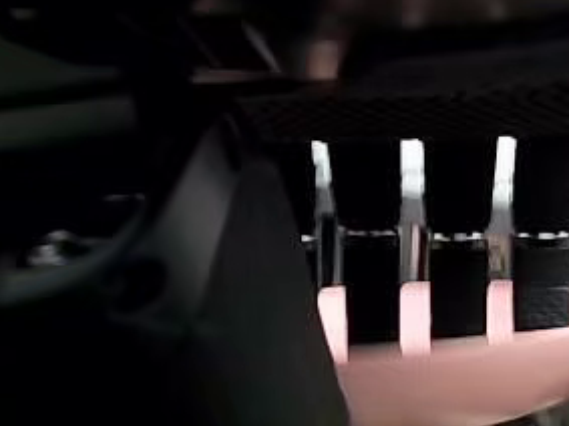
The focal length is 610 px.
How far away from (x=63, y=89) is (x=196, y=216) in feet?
0.046

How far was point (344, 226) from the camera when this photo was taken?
0.129 metres

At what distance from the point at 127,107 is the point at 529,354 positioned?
0.252 ft

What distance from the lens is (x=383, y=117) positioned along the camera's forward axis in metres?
0.084

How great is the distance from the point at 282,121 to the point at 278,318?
0.102 ft

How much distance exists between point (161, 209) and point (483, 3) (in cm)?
3.0

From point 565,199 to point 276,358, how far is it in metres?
0.087

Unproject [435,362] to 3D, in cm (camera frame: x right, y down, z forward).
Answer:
(2.5, 2.5, 9.7)

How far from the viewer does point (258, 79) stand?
0.060 metres

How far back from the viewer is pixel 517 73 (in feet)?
0.196

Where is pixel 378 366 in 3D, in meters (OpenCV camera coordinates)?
(0.015, 0.025, 0.096)

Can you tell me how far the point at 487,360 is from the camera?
0.098 meters

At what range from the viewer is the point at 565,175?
0.116m

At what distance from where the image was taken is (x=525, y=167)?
0.396 feet

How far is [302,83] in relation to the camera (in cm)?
6.1

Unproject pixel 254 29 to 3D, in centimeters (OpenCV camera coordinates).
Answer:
(-0.2, -1.5, 5.4)

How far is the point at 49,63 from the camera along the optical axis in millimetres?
54
